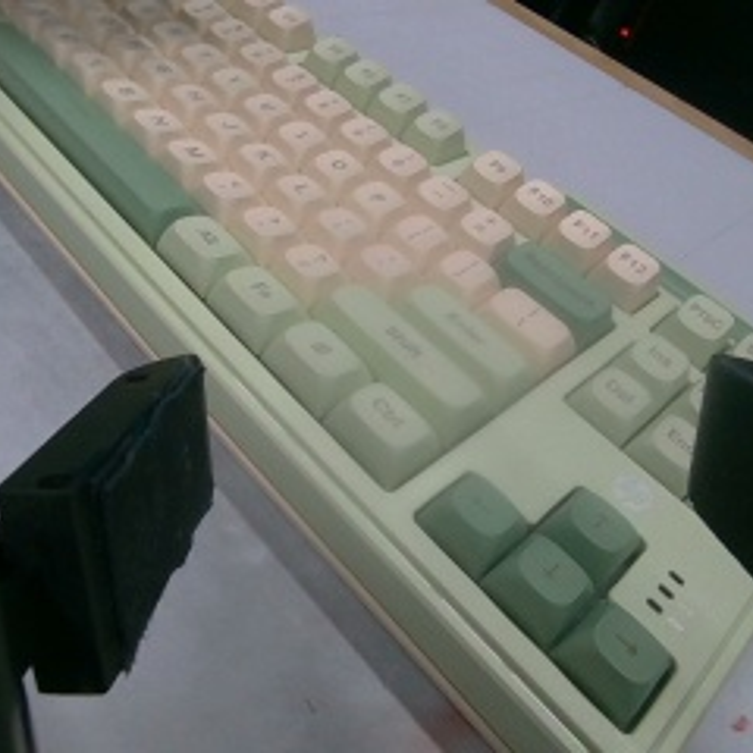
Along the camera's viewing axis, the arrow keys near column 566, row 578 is 14 centimeters out.
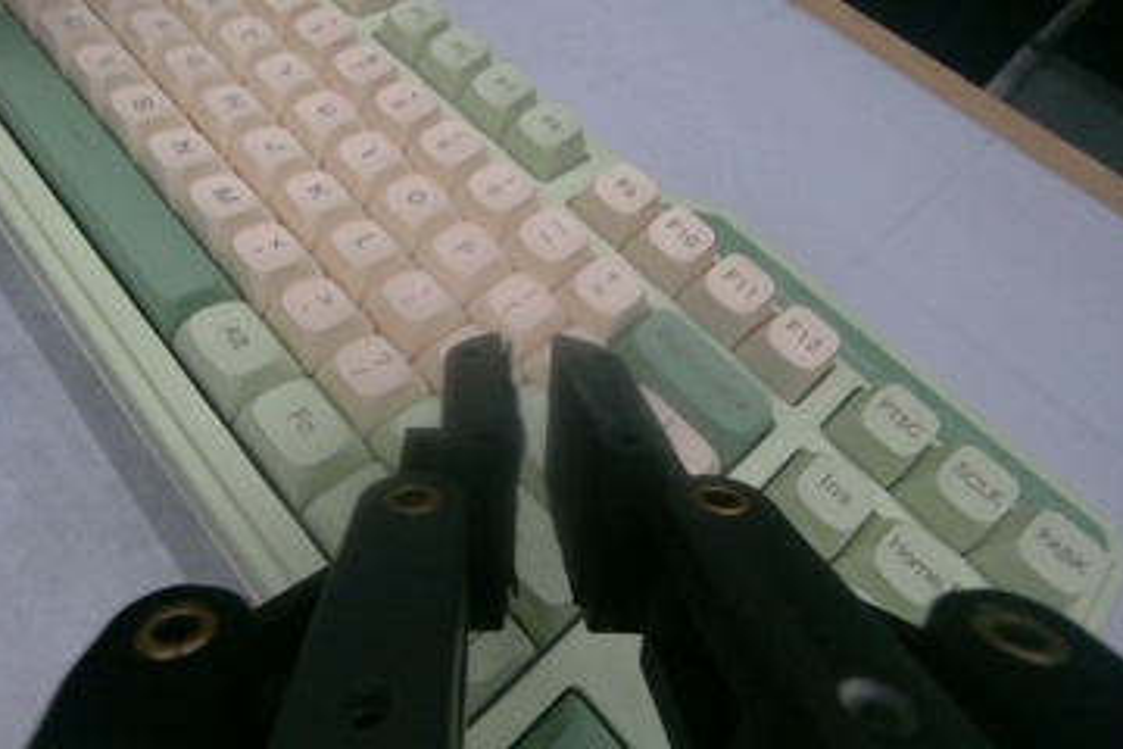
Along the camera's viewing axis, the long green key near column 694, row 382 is 15 centimeters out.
